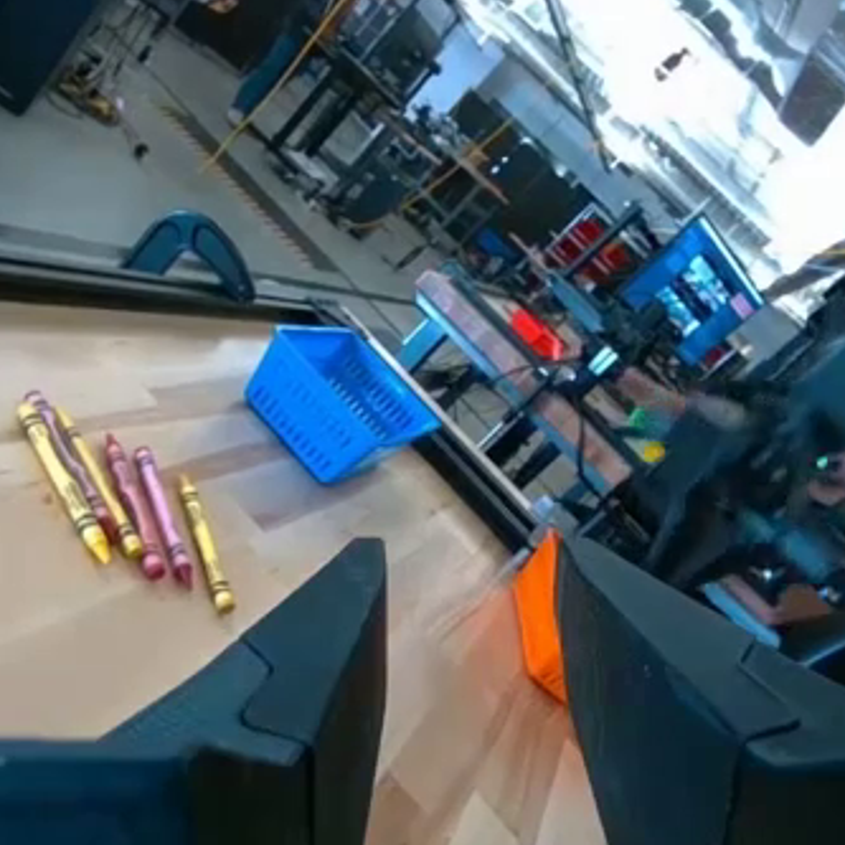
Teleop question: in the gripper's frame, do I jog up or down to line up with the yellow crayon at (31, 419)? down
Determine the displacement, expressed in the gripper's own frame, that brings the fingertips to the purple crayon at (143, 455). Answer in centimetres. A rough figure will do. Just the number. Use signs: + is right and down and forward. (-15, 10, 30)
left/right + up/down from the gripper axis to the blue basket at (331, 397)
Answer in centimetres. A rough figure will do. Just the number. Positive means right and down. (-6, 11)
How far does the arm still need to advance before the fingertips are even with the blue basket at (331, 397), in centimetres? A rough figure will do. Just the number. 43
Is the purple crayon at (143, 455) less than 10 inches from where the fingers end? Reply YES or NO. NO.
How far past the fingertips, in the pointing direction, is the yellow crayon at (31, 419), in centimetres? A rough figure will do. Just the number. 26
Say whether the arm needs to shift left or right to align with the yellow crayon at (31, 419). left
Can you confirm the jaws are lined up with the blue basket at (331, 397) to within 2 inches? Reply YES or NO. NO.
